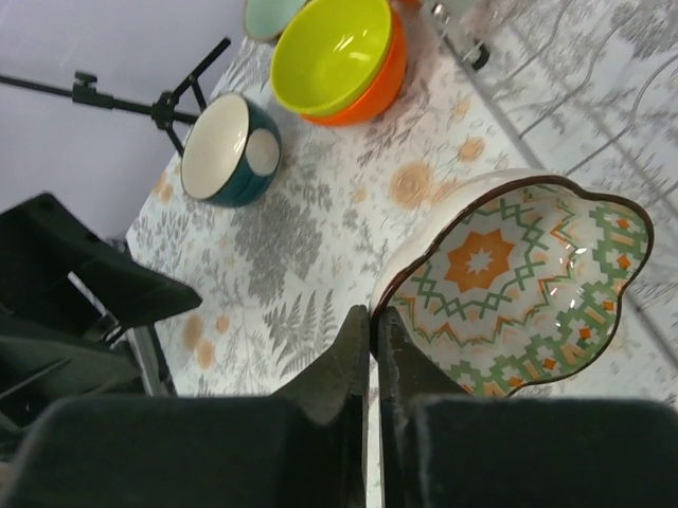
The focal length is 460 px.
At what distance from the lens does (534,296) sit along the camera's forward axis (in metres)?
0.173

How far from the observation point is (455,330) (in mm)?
171

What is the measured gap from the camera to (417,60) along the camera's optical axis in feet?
1.277

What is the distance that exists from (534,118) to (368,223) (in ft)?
0.493

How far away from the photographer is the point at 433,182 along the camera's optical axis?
347 mm

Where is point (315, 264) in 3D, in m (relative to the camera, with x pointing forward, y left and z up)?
(0.414, 0.020, -0.009)

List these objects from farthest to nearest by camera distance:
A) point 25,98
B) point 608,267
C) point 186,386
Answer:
1. point 25,98
2. point 186,386
3. point 608,267

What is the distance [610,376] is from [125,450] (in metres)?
0.265

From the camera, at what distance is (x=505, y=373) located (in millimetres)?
172

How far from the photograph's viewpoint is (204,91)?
2.115ft

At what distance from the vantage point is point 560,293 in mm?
171

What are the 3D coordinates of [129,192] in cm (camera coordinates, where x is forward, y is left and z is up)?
(71.4, 31.2, 9.3)

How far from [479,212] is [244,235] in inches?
14.51

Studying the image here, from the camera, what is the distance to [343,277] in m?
0.386

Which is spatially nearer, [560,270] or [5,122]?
[560,270]

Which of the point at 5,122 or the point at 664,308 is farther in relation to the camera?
the point at 5,122

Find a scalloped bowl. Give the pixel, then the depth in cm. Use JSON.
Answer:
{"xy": [516, 276], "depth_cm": 17.2}
